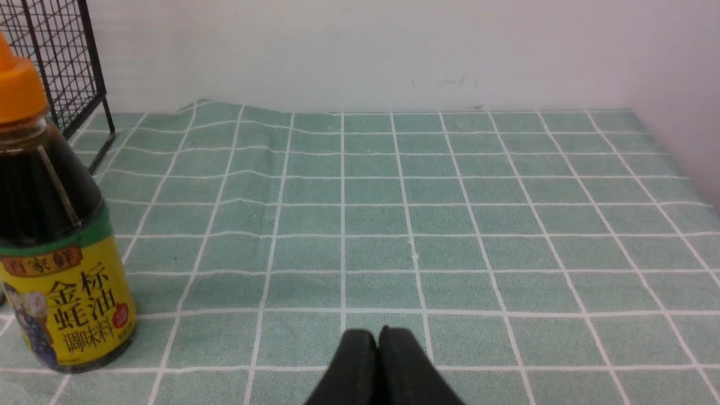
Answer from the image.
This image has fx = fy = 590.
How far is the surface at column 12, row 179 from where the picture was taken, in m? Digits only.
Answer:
0.256
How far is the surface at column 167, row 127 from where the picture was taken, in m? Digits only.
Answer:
0.552
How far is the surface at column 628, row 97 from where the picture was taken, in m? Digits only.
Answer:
0.589
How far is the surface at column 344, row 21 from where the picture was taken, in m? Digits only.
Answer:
0.541
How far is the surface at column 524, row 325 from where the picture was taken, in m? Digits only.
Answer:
0.347
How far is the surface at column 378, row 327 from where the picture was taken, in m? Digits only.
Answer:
0.343
